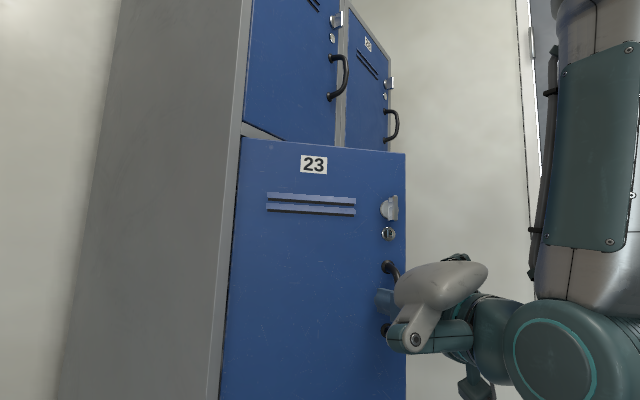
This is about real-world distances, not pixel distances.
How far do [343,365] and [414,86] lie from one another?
0.97m

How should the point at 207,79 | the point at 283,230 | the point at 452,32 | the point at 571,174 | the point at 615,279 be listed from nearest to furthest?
the point at 615,279 → the point at 571,174 → the point at 283,230 → the point at 207,79 → the point at 452,32

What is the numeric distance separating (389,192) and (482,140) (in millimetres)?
628

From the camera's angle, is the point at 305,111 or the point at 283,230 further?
the point at 305,111

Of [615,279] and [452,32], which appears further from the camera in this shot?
[452,32]

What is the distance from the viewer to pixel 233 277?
42.1 cm

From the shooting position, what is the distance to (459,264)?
25.6 cm

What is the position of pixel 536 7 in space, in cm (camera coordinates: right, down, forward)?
(63.2, -56.2, 90.8)

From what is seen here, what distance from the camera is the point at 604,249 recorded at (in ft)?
0.60

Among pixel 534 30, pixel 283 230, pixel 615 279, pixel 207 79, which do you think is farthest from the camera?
pixel 534 30

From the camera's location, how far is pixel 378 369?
0.44 m

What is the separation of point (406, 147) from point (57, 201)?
96.6cm

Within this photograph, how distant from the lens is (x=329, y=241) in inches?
17.81

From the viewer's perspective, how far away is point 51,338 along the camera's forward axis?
0.62 metres

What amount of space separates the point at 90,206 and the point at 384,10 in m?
1.20

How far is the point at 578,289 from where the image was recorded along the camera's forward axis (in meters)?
0.19

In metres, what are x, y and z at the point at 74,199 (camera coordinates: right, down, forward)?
(-0.523, -0.001, 0.661)

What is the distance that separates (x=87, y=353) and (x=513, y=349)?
2.252ft

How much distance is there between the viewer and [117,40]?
0.72m

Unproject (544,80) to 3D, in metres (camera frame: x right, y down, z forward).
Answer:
(0.627, -0.334, 0.868)

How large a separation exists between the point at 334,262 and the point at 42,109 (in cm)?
66.4

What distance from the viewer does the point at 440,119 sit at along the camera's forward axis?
102.7 centimetres

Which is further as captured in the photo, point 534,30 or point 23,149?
point 534,30
